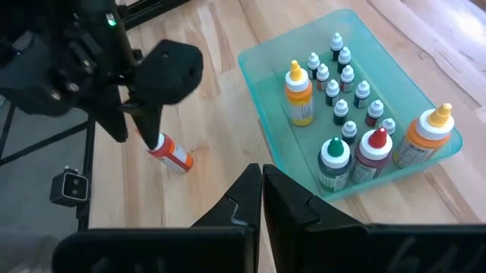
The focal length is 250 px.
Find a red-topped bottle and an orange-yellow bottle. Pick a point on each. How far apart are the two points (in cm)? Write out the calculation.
Red-topped bottle: at (373, 148), depth ≈ 23.6 cm
Orange-yellow bottle: at (427, 136), depth ≈ 23.4 cm
Difference across the image ≈ 5.3 cm
Depth difference = 23.6 - 23.4 = 0.2 cm
Distance = sqrt(difference across the image^2 + depth difference^2) = sqrt(5.3^2 + 0.2^2) = 5.3 cm
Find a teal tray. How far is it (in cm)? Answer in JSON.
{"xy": [294, 141], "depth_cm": 36.8}
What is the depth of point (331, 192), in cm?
31.4
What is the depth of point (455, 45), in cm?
36.2
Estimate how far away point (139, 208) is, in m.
0.391
